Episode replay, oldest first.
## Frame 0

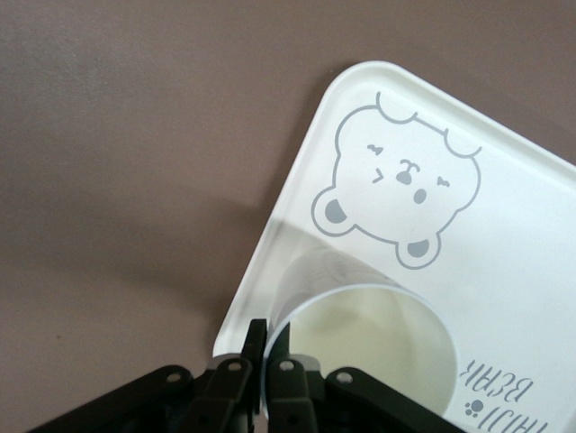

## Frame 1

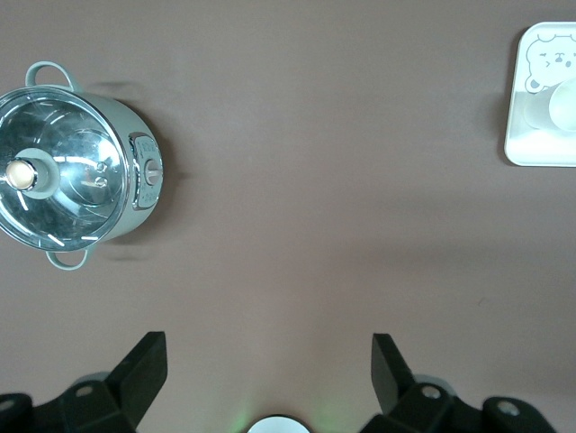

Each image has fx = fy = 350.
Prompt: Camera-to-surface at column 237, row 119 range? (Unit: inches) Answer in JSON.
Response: {"estimate_in": 23.9}

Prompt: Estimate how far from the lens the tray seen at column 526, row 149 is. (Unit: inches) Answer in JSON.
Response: {"estimate_in": 22.8}

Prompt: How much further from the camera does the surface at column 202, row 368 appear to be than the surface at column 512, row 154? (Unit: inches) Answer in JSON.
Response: {"estimate_in": 4.8}

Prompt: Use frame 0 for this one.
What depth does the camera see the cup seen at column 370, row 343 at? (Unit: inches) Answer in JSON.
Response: {"estimate_in": 7.5}

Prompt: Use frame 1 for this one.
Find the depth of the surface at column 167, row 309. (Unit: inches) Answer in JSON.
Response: {"estimate_in": 27.0}

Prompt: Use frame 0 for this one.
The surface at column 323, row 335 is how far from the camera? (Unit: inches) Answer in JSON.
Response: {"estimate_in": 8.1}

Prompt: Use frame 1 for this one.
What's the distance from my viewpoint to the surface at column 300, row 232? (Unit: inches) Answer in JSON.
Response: {"estimate_in": 25.2}

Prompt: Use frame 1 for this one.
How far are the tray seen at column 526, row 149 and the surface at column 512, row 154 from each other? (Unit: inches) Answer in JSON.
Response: {"estimate_in": 1.0}

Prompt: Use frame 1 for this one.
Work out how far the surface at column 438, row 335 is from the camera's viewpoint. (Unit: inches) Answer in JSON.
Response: {"estimate_in": 26.0}

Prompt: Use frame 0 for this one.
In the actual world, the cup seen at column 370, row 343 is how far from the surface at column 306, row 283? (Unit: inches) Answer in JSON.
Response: {"estimate_in": 2.5}

